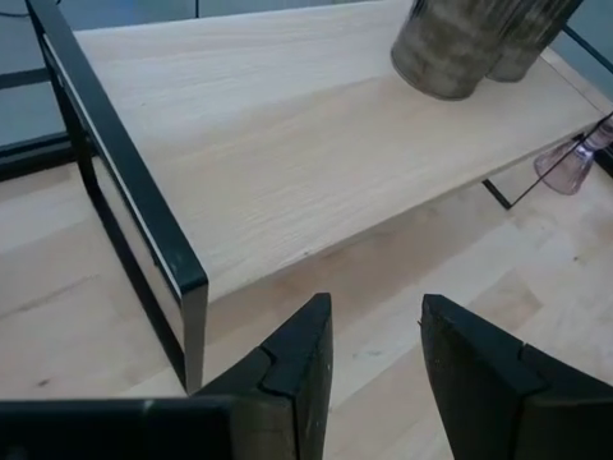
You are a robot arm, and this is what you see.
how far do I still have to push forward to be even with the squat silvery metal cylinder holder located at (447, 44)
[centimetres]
Roughly 21.7cm.
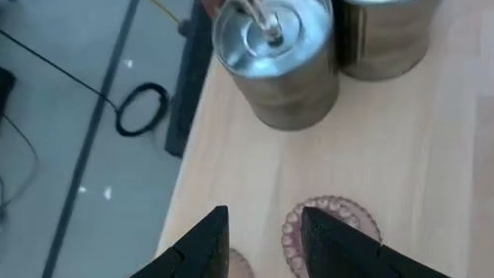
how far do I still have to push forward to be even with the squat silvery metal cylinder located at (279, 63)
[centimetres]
Roughly 9.8cm.
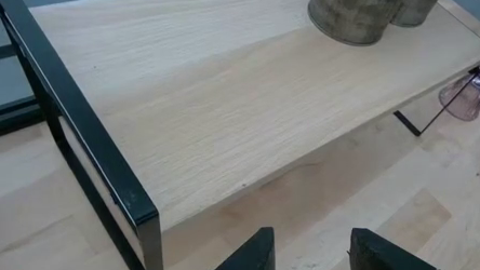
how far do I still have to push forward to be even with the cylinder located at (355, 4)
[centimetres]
Roughly 22.0cm.
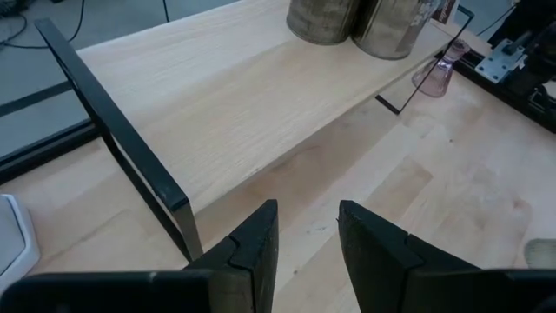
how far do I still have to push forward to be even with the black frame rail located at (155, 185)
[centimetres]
Roughly 5.0cm.
